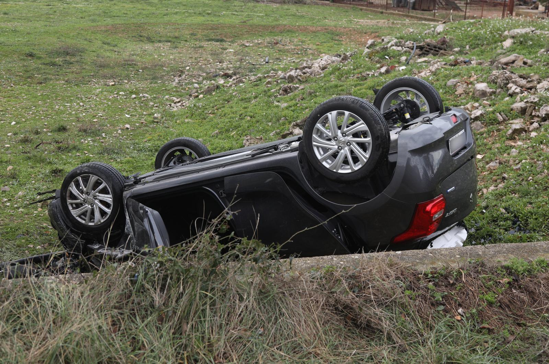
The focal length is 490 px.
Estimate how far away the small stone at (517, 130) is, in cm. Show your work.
Opposite edges: (506, 134), (525, 126)
True size ≈ 29.8 cm
Size in the image = √((525 - 506)² + (134 - 126)²) = 21 px
Distance = focal length · true size / size in the image = 490 · 29.8 / 21 = 695.3 cm
